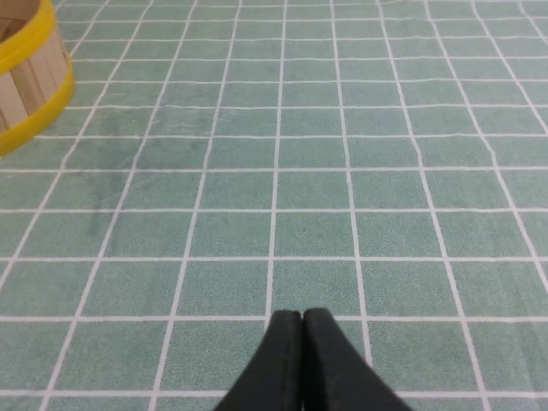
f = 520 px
1. Pixel column 59, row 131 is how far from the checked cloth at column 360, row 171 (metres)?
0.234 m
2. Depth of pixel column 405, row 256 from the viewer (metres)?
0.296 m
3. whats closer to the camera pixel column 323, row 169 or pixel column 483, row 19
pixel column 323, row 169
4. How far away from the viewer does the checked cloth at column 360, row 171 sit (metres)?
0.356 m
5. Which is closer to where the photo was taken from, pixel column 71, row 141 or pixel column 545, row 329?
pixel column 545, row 329
6. If I'm looking through this camera, how far away is pixel column 384, row 103 (metres)?
0.422 m
